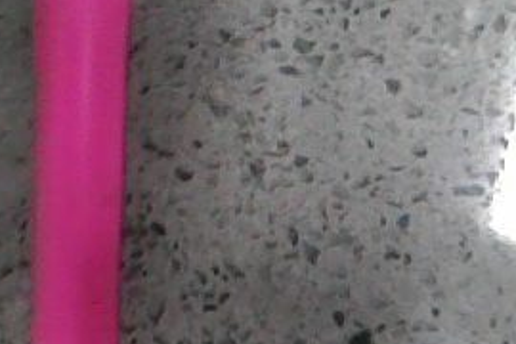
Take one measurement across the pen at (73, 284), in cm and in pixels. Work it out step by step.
True span ≈ 1.5 cm
Edge pixels: (34, 284), (120, 286)
Span in the image = √((120 - 34)² + (286 - 284)²) = 86 px
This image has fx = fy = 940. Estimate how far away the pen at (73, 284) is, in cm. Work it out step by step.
Depth = focal length × true span / span in the image = 940 × 1.5 / 86 = 16.4 cm
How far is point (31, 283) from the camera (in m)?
0.17
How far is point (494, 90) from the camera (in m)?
0.16
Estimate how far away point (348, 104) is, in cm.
16.0
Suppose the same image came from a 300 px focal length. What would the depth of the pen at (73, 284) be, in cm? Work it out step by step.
Depth = focal length × true span / span in the image = 300 × 1.5 / 86 = 5.2 cm
